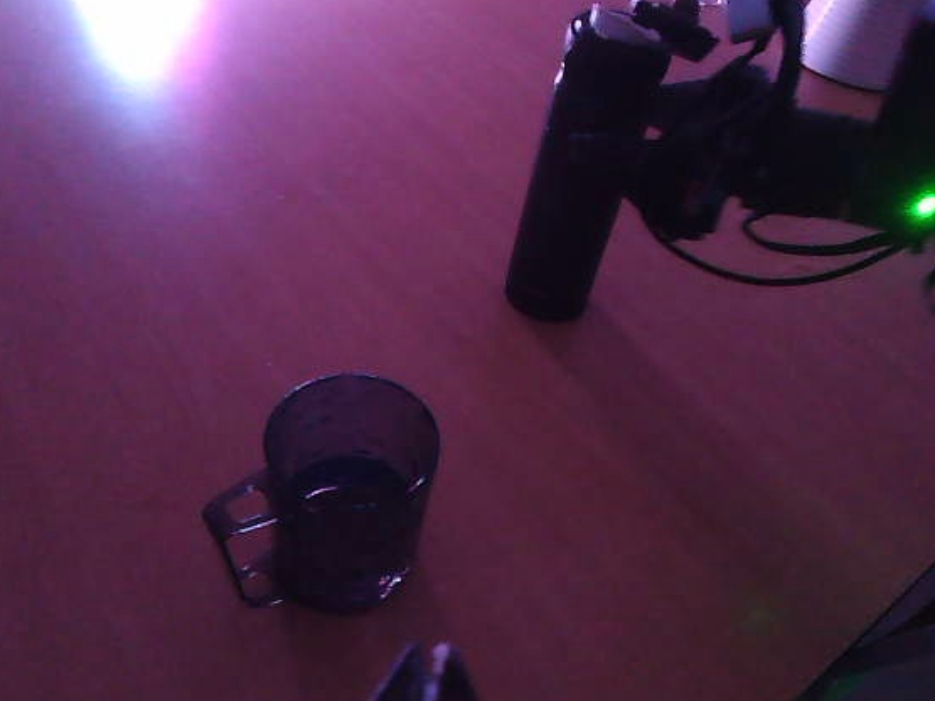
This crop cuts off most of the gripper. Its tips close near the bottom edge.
Which way to the black thermos cup seen at x=615, y=63 from the tool tip, left or right?

right

wrist cam says up or down from the tool axis for the black thermos cup seen at x=615, y=63?

up

Report the distance the black thermos cup seen at x=615, y=63 lies ahead of the fingertips along the gripper's heading. (in cm)

40.5

